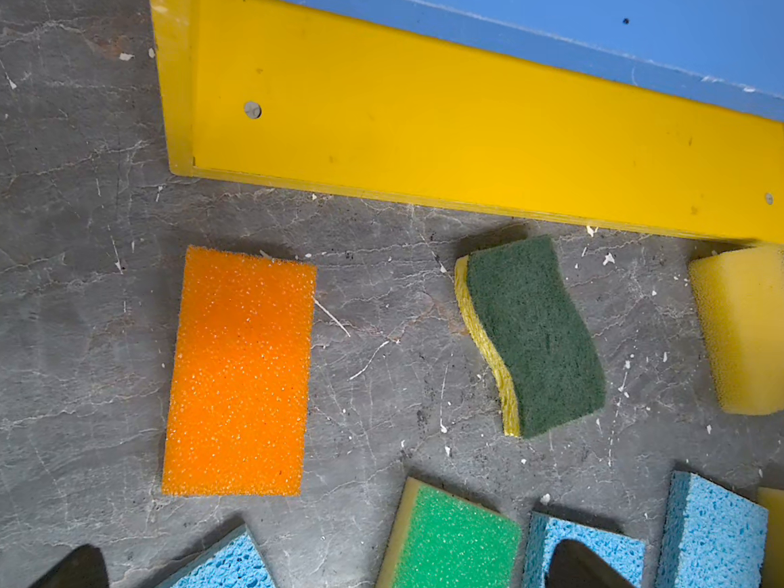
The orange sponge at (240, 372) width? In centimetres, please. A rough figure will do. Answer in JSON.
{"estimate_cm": 7}
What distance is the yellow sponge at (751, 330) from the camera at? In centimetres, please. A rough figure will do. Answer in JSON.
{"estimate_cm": 33}
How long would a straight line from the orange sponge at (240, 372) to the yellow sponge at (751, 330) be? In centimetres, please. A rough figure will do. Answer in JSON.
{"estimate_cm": 36}
